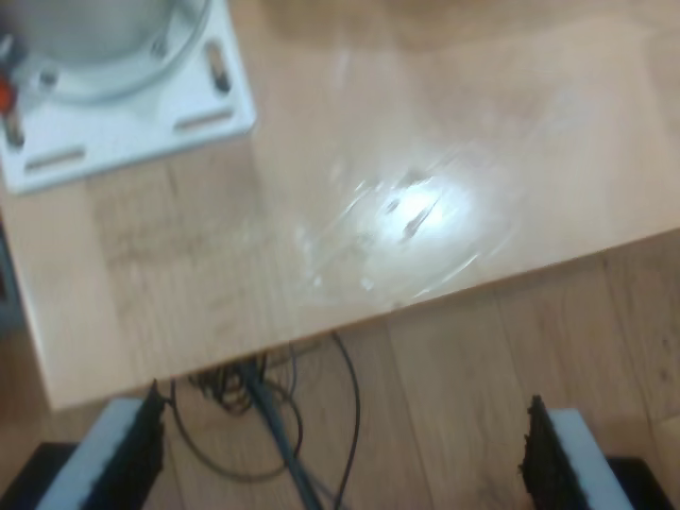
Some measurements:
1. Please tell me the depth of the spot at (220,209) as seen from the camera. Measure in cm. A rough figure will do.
35 centimetres
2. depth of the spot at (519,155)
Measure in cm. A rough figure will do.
36 centimetres
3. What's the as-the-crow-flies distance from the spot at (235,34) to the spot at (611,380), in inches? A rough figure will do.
34 inches
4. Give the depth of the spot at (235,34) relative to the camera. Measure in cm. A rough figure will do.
34 centimetres
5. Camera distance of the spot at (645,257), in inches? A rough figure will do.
40 inches
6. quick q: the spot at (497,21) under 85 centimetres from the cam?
yes
